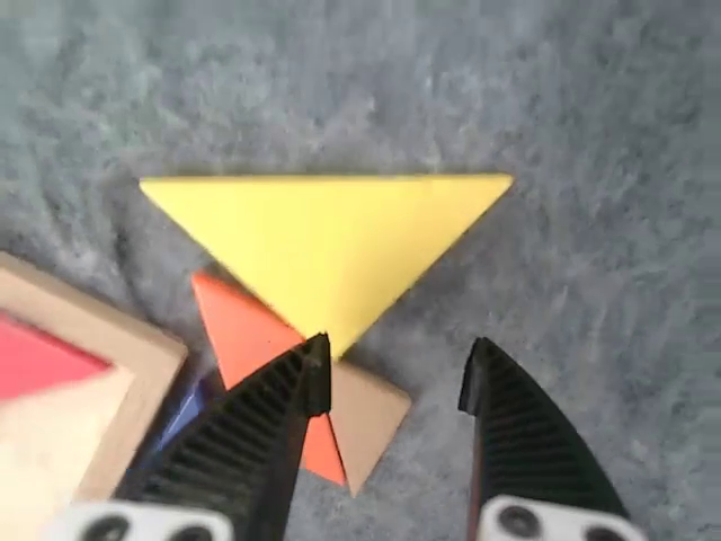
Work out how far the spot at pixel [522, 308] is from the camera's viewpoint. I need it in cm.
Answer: 15.7
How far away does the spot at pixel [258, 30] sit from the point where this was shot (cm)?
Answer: 13.6
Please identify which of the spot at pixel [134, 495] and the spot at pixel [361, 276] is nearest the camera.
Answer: spot at pixel [134, 495]
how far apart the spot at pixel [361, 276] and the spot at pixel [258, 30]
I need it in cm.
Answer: 7.1
